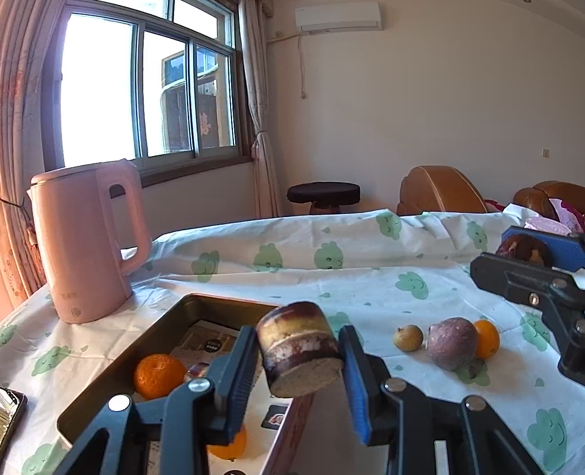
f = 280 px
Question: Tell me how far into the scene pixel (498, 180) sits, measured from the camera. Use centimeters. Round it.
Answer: Approximately 203 cm.

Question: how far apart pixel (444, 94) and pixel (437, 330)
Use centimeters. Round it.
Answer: About 257 cm.

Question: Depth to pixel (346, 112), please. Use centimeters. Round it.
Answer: It's roughly 228 cm from the lens.

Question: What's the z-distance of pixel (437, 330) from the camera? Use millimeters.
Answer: Its depth is about 199 mm.

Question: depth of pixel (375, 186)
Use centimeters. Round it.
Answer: I'd say 242 cm.

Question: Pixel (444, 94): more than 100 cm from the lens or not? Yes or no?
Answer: Yes.

